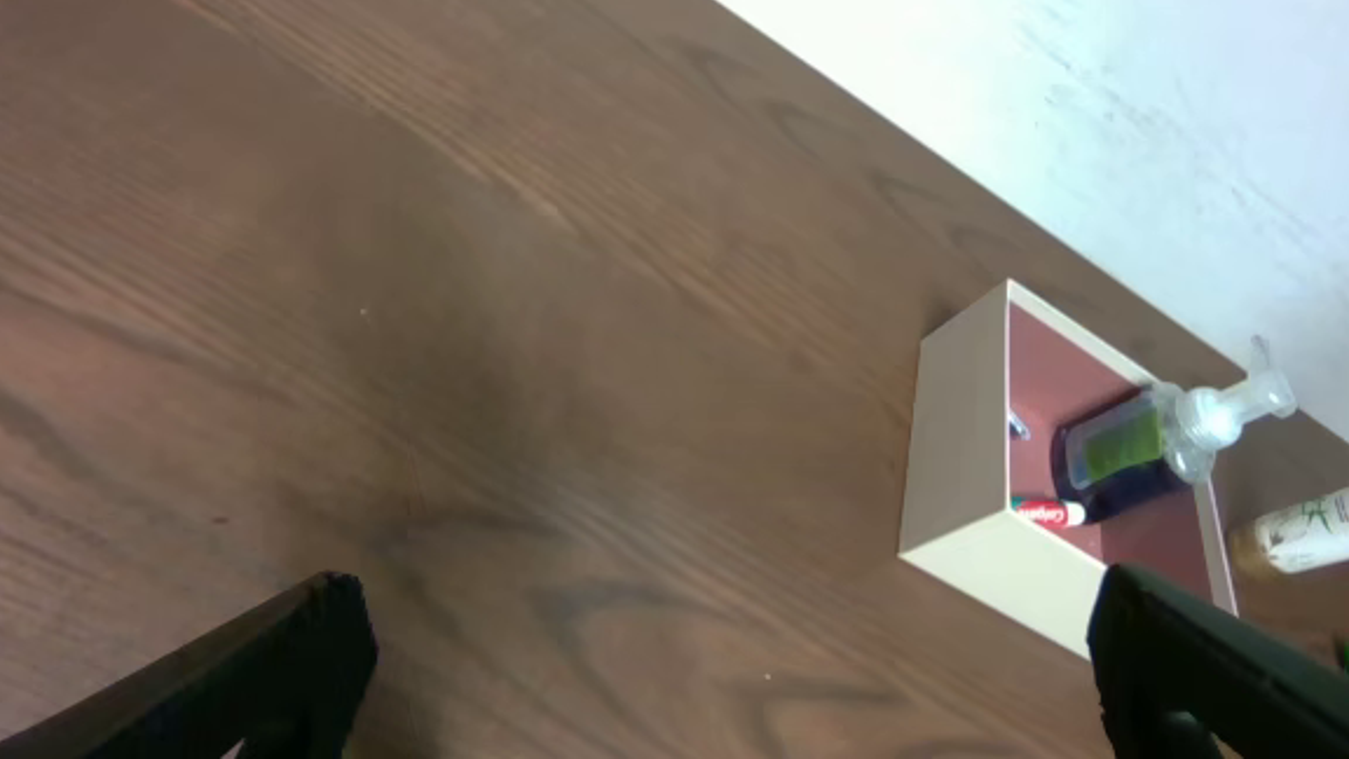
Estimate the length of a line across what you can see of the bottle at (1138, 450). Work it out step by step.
True size ≈ 16.4 cm
Opposite edges: (1057, 486), (1288, 384)
Size in pixels = √((1288 − 1057)² + (486 − 384)²) = 253 px
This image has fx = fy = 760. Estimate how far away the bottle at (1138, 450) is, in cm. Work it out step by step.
Distance = focal length × true size / size in pixels = 760 × 16.4 / 253 = 49.3 cm
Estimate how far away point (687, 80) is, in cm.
61.7
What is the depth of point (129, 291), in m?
0.34
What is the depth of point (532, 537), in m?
0.37
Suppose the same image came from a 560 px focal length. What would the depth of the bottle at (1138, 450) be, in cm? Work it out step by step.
Distance = focal length × true size / size in pixels = 560 × 16.4 / 253 = 36.3 cm
